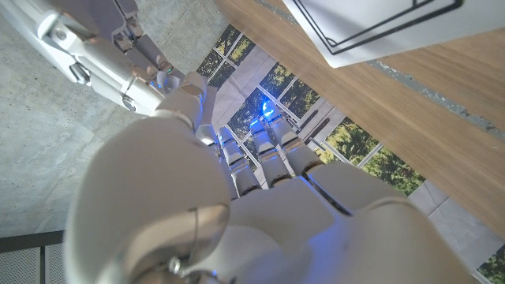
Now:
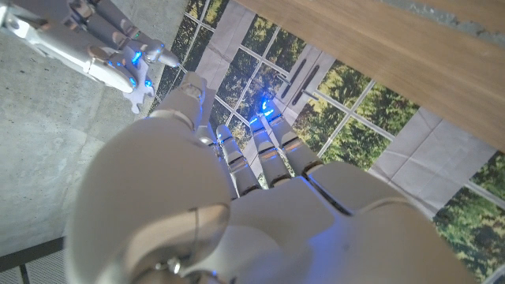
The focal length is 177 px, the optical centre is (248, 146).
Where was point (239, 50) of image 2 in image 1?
[256, 88]
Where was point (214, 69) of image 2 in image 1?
[229, 100]
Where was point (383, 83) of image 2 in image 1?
[390, 148]
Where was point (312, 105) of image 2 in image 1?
[319, 154]
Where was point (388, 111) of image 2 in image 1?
[393, 177]
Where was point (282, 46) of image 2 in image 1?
[296, 94]
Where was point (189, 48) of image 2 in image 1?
[211, 77]
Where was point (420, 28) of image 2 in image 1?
[430, 110]
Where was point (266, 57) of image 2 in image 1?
[280, 100]
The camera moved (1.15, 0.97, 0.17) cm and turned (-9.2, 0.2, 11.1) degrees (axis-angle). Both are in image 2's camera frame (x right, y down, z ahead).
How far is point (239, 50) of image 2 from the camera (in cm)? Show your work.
Same point in image 1: (256, 88)
Lens distortion: small, but non-square pixels can throw off triangulation
Depth ≈ 66.3 cm
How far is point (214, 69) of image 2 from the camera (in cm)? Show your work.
Same point in image 1: (229, 100)
Lens distortion: small, but non-square pixels can throw off triangulation
Depth ≈ 71.8 cm
